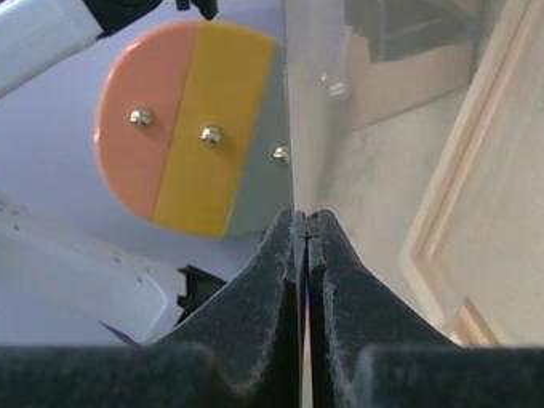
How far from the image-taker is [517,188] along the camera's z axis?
1.386ft

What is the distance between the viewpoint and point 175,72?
27.77 inches

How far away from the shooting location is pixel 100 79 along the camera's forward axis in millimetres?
848

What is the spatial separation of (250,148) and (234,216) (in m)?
0.078

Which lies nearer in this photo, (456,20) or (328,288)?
(328,288)

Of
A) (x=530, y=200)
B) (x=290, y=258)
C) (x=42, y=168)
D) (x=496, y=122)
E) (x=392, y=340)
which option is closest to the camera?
(x=392, y=340)

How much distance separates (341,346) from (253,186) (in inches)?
26.41

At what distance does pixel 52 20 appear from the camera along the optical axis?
48.2cm

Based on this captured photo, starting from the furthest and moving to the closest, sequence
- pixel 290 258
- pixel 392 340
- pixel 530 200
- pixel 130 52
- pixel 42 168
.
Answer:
pixel 42 168 → pixel 130 52 → pixel 530 200 → pixel 290 258 → pixel 392 340

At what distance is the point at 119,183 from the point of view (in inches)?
29.00

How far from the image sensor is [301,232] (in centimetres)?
12.6

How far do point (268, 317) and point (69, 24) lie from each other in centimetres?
44.3

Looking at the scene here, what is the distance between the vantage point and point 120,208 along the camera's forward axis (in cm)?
90.2

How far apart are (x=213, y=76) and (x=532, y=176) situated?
38.6 cm

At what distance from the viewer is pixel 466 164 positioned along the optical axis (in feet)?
1.548

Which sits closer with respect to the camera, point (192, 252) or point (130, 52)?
point (130, 52)

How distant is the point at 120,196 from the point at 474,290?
41.8 centimetres

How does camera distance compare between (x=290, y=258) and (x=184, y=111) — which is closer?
(x=290, y=258)

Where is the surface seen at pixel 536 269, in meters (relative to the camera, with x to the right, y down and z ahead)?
(0.150, 0.037, 0.389)

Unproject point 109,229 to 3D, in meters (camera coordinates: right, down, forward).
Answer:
(-0.206, 0.031, 0.908)

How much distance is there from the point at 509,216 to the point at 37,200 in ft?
2.079

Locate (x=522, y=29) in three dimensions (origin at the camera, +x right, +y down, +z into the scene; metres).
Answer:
(0.162, -0.113, 0.433)

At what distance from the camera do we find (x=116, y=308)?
0.604 meters
